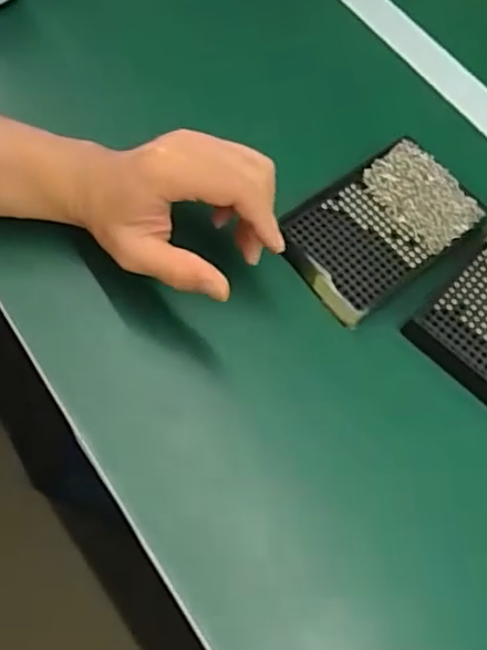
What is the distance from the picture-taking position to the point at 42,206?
42.1cm

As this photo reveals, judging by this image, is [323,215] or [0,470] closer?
[323,215]

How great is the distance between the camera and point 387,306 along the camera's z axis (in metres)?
0.464

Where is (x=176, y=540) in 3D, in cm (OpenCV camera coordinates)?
(-5.6, 17.7, 55.8)

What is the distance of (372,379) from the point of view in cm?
51.7

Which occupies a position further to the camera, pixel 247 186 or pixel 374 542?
pixel 374 542

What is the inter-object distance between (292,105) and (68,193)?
10.84 inches

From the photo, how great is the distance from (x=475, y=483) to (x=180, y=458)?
8.93 inches

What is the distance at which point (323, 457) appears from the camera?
1.791 feet

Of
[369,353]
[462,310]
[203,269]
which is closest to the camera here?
[203,269]

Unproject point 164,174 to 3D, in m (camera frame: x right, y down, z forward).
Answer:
(-0.046, -0.088, 0.375)

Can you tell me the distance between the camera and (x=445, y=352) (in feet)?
1.475

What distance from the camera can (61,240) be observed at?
0.445m

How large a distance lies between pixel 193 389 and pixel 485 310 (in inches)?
8.82

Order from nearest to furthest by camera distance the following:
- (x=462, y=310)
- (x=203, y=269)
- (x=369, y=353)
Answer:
(x=203, y=269)
(x=462, y=310)
(x=369, y=353)

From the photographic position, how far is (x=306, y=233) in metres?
0.471

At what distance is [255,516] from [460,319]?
9.20 inches

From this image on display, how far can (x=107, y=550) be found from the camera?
1.812 ft

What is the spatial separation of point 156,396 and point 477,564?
27.3cm

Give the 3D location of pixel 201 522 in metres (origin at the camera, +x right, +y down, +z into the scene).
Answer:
(-0.035, 0.162, 0.559)

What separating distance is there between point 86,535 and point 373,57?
0.472 metres

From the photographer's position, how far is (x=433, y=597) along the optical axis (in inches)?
21.07

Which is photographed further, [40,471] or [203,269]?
[40,471]
